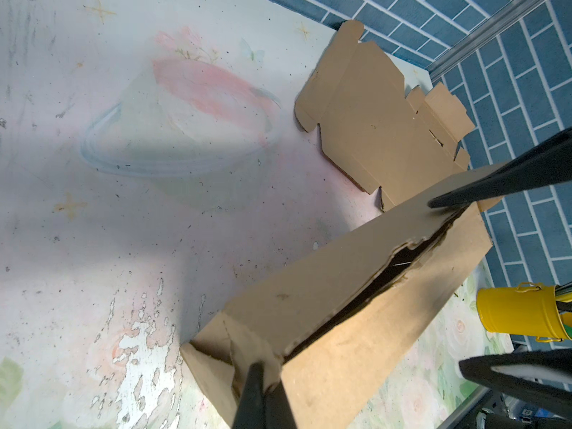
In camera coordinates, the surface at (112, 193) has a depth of 0.225 meters.
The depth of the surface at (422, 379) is 0.408 meters.
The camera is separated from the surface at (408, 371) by 0.395 meters.
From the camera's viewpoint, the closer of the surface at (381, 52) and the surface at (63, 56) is the surface at (63, 56).
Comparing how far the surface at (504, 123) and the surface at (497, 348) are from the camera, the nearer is the surface at (497, 348).
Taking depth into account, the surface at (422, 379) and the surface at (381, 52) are 0.636 meters apart.
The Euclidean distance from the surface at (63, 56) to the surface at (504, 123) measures 0.903 meters.
